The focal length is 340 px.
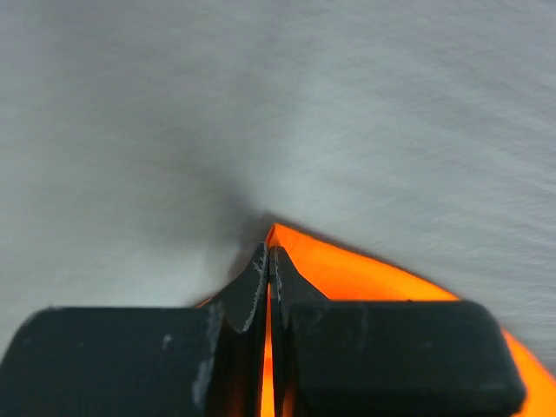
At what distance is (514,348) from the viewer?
10.22 inches

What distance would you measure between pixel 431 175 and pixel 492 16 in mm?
74

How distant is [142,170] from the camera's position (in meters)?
0.129

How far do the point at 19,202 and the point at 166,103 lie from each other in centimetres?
6.3

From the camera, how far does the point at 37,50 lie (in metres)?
0.106

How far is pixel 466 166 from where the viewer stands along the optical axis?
0.582 ft

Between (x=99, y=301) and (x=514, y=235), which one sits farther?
(x=514, y=235)

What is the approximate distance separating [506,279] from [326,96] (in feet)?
0.604

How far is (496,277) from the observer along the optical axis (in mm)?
222

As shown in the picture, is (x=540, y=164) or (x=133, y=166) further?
(x=540, y=164)

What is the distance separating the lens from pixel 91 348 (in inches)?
1.23

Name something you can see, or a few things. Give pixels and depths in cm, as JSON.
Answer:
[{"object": "orange cloth", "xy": [347, 274], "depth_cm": 17.8}]

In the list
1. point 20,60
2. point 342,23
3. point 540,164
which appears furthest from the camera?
point 540,164

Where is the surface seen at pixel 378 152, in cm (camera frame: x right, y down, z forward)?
(4.6, -2.7, 15.8)

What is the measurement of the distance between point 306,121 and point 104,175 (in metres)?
0.081

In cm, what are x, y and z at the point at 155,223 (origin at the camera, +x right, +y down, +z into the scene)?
(-5.1, 0.5, 13.9)

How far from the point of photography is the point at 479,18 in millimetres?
148

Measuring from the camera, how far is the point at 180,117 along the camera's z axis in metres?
0.126
